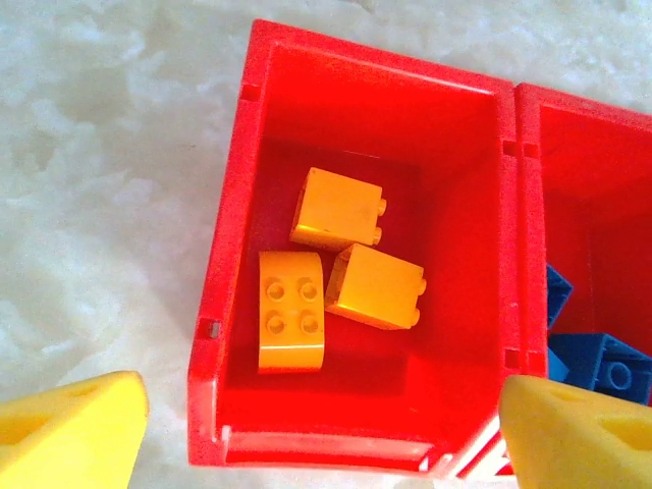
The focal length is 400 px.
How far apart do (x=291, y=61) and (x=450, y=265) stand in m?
0.122

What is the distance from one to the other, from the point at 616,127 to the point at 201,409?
223 mm

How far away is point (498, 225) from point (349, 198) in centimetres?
7.0

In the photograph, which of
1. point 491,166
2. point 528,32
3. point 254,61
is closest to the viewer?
point 254,61

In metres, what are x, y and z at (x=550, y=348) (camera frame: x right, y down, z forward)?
(0.129, 0.056, 0.222)

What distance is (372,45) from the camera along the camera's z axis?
0.874 feet

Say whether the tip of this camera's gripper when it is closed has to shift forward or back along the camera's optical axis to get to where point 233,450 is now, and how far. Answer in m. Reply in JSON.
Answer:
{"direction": "forward", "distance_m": 0.072}

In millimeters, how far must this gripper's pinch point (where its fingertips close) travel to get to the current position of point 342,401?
124

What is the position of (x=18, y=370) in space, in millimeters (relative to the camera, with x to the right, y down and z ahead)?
(-142, 58, 187)

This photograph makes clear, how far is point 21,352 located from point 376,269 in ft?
0.571

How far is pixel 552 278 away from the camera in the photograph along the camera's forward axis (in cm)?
22.4

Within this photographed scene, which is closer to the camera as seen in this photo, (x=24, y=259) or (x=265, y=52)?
(x=265, y=52)

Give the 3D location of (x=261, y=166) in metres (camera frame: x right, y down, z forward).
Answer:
(-0.033, -0.046, 0.228)

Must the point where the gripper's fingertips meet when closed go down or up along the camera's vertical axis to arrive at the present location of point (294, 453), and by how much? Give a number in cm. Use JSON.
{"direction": "down", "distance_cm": 5.4}

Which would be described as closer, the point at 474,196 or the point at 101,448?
the point at 101,448

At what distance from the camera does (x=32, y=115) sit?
213 mm

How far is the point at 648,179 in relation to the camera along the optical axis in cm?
22.3

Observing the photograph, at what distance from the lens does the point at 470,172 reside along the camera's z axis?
0.194 metres

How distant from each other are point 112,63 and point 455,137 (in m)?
0.197

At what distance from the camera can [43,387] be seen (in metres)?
0.187

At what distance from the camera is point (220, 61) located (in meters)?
0.242

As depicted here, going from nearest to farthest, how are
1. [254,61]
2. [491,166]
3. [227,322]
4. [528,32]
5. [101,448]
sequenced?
[101,448]
[227,322]
[254,61]
[491,166]
[528,32]

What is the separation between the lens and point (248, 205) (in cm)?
14.6

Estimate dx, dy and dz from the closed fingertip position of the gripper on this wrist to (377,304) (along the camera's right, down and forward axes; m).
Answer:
(0.027, -0.008, 0.097)

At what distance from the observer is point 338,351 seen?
21.5 centimetres

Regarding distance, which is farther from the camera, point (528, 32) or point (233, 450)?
point (528, 32)

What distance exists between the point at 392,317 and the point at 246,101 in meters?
0.116
